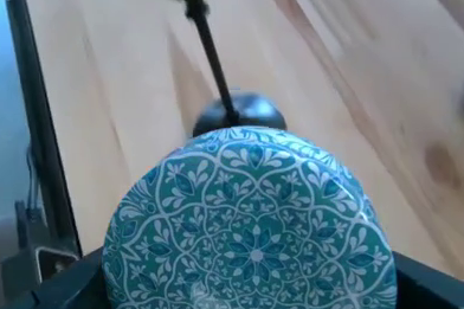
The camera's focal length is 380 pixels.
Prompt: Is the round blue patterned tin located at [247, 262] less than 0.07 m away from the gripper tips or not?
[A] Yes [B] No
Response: A

